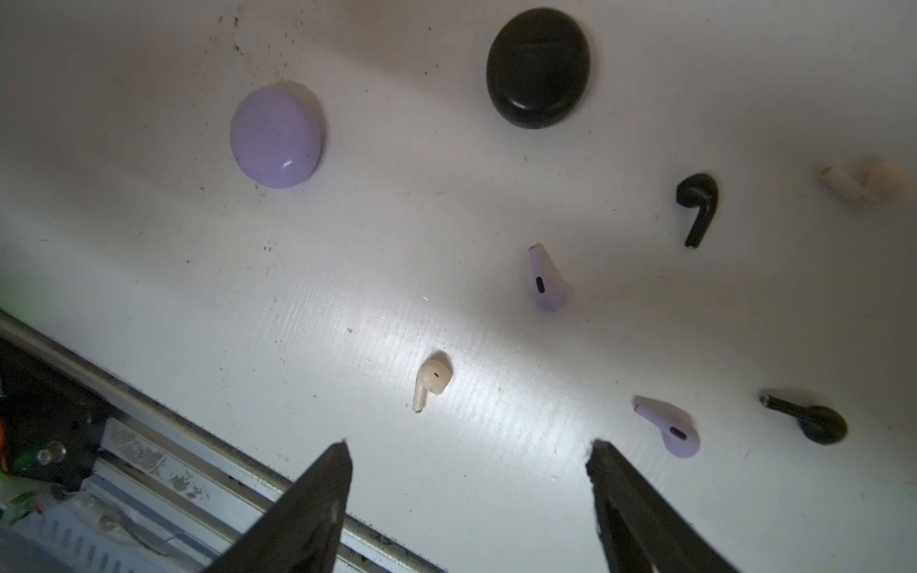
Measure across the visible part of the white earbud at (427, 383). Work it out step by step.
Real span ≈ 3.1 cm
Endpoints: (413, 407), (442, 362)
Span in the image = √((442 − 413)² + (407 − 362)²) = 54 px
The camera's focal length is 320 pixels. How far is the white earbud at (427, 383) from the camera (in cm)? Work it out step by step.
Distance = focal length × real span / span in the image = 320 × 3.1 / 54 = 18.4 cm
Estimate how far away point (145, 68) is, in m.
0.200
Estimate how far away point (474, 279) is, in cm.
17.8
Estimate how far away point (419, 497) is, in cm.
19.0
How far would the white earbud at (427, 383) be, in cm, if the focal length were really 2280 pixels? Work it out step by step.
Distance = focal length × real span / span in the image = 2280 × 3.1 / 54 = 130.9 cm
